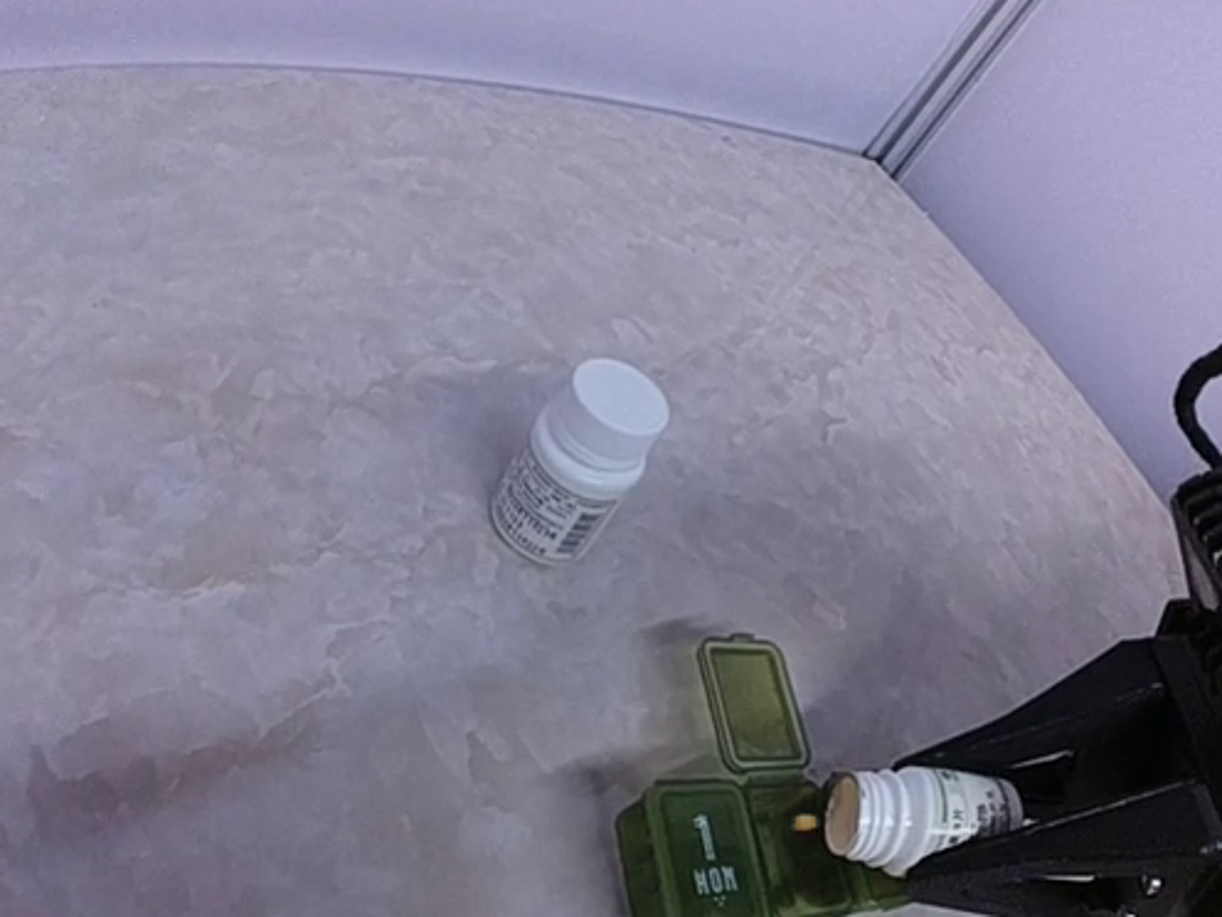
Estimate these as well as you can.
**Question:** Depth of the lid seen at (752, 696) from the viewer? Give it in centimeters. Just the number.
**Answer:** 24.1

**Question:** The small white bottle seen at (592, 437), length end to end? Give it in centimeters. Just the number.
**Answer:** 6.4

**Question:** is the small white bottle seen at (592, 437) thinner than 7 cm across
(yes/no)
**Answer:** Yes

**Question:** What is the distance between the camera and the small white bottle seen at (592, 437)? Give it in centimeters. Just the number.
**Answer:** 22.4

**Question:** From the image, estimate how long the lid seen at (752, 696) really is. Give it in centimeters. Just the number.
**Answer:** 3.9

